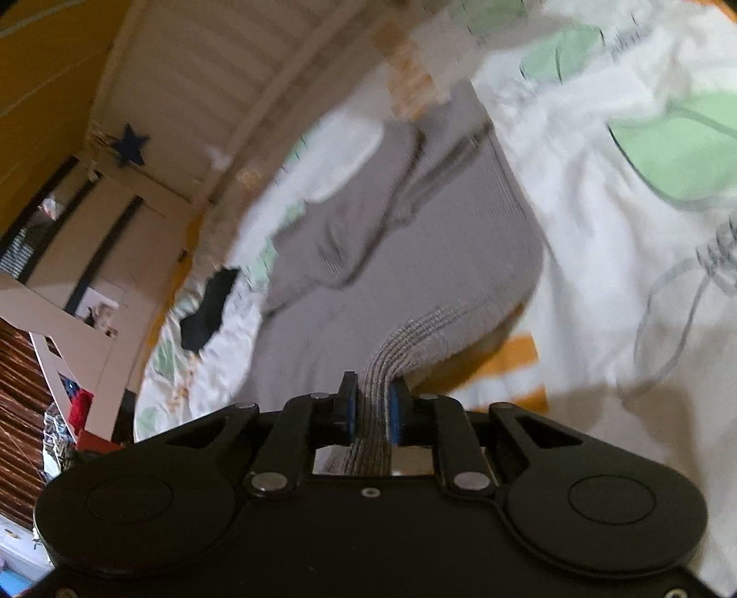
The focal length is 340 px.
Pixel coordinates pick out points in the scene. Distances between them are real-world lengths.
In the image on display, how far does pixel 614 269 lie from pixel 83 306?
158.0 centimetres

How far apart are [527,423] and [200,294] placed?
1.21m

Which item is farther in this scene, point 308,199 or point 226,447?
point 308,199

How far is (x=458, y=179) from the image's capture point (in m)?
0.29

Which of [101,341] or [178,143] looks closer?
[101,341]

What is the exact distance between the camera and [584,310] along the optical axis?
15.6cm

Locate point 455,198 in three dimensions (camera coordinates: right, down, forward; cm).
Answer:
(7.1, -9.2, 28.6)

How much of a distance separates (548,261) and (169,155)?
1751mm

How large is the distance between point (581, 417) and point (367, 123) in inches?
25.88

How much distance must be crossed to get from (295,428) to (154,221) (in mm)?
1740

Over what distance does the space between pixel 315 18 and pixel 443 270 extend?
1.23m

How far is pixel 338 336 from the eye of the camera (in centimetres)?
33.8

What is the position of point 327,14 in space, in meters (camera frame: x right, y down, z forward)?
(-0.169, -1.046, 0.899)

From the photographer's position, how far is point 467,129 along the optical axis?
0.29m

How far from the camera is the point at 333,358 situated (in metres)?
0.33

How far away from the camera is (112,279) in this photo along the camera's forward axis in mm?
1159

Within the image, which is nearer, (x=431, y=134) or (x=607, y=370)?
(x=607, y=370)

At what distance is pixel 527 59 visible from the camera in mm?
293

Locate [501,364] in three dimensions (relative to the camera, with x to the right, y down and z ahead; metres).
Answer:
(0.072, 0.034, 0.182)

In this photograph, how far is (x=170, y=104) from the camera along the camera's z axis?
1140mm

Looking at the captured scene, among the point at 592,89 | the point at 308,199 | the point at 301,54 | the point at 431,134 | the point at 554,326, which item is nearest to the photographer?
the point at 554,326

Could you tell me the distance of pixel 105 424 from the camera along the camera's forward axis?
91.4 centimetres

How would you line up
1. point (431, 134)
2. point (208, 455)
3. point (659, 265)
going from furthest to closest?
point (431, 134), point (659, 265), point (208, 455)
